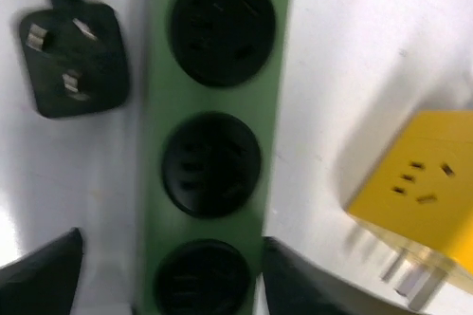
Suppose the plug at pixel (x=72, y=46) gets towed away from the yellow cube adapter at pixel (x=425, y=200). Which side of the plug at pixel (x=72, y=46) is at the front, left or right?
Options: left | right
left
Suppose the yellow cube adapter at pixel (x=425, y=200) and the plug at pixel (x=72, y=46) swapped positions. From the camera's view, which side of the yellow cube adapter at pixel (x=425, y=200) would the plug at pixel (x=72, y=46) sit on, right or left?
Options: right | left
right
